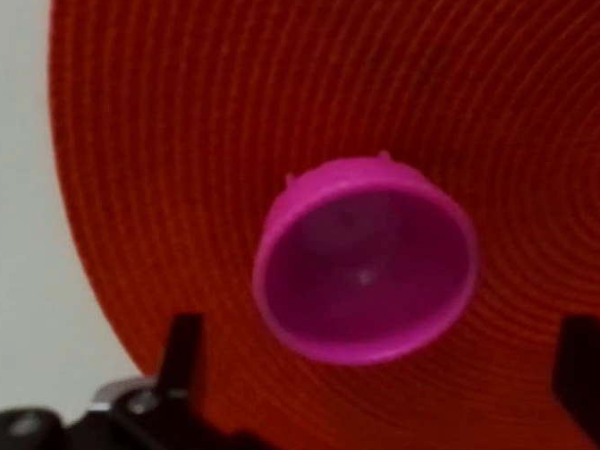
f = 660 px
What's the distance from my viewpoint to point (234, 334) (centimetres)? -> The camera is 22.3 centimetres from point (234, 334).
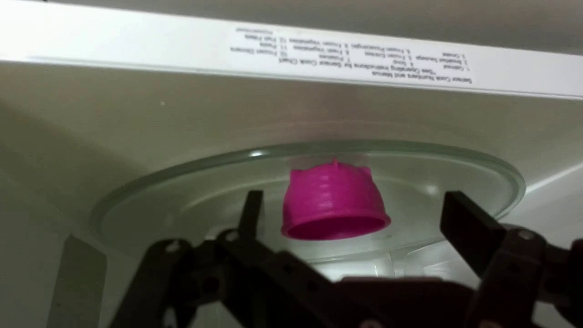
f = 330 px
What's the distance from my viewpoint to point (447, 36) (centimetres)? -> The camera is 20.9 centimetres from point (447, 36).
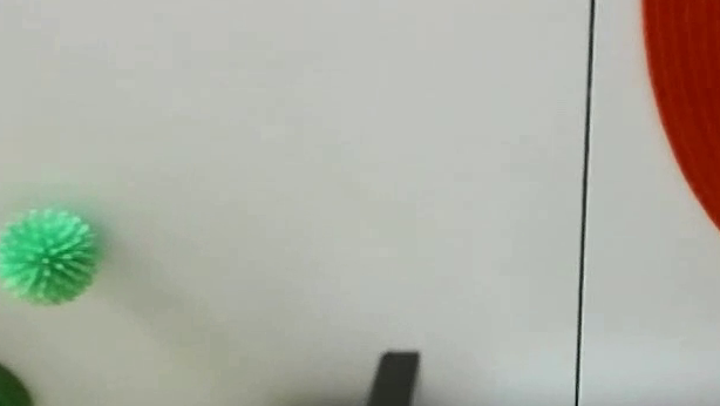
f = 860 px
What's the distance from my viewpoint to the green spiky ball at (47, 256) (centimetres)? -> The camera is 36.4 centimetres from the green spiky ball at (47, 256).
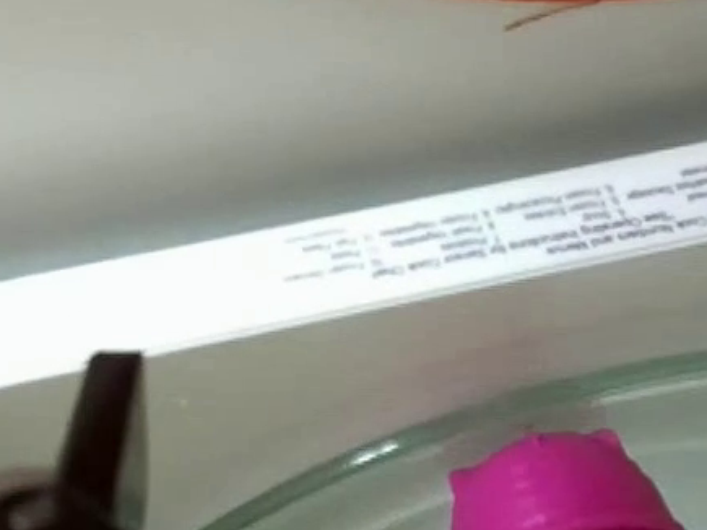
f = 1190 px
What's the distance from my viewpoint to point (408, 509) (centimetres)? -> The camera is 34.3 centimetres from point (408, 509).
